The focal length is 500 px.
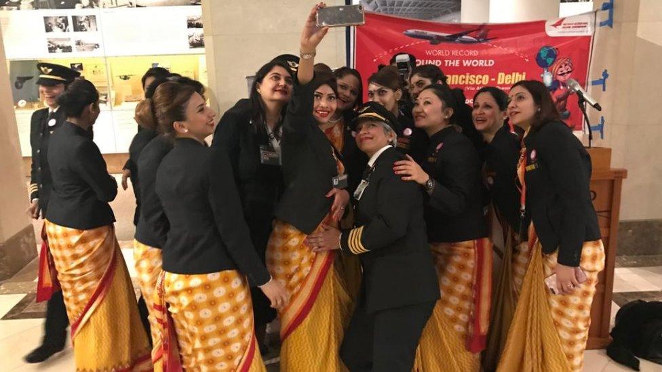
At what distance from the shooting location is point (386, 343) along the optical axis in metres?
2.05

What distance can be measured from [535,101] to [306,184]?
1.06 m

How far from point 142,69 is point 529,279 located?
7071 mm

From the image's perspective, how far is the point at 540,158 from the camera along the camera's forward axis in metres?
2.08

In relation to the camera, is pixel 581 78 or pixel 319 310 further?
pixel 581 78

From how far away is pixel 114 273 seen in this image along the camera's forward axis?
8.27 ft

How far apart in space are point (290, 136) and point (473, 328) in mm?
1257

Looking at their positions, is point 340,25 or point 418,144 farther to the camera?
point 418,144

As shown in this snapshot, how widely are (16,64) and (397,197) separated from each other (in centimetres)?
788

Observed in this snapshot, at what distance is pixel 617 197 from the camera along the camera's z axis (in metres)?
2.69

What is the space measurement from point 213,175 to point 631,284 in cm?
351

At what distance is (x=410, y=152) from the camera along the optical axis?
258cm

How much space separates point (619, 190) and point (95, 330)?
2.82 meters

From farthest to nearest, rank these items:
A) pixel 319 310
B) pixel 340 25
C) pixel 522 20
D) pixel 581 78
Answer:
pixel 522 20
pixel 581 78
pixel 319 310
pixel 340 25

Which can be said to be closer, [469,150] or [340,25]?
[340,25]

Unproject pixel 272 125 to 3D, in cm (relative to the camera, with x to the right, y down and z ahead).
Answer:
(-26, -27, 219)

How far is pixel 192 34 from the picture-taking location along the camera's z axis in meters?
7.50

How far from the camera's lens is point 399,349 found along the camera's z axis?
6.72 ft

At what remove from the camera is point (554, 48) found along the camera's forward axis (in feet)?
14.0

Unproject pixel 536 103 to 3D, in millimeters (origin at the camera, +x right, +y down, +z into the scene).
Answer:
(887, -358, 2145)

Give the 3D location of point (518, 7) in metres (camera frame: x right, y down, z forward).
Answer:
(1.93, -1.84, 5.10)

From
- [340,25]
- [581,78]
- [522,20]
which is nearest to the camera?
[340,25]

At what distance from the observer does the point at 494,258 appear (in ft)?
8.62
